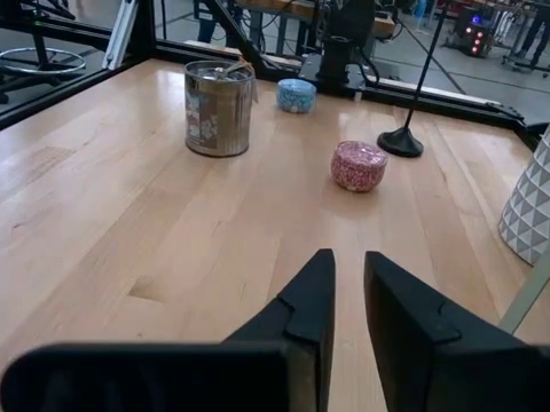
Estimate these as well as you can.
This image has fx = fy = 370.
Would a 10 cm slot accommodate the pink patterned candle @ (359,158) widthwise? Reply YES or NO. YES
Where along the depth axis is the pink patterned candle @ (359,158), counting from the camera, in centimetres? 41.2
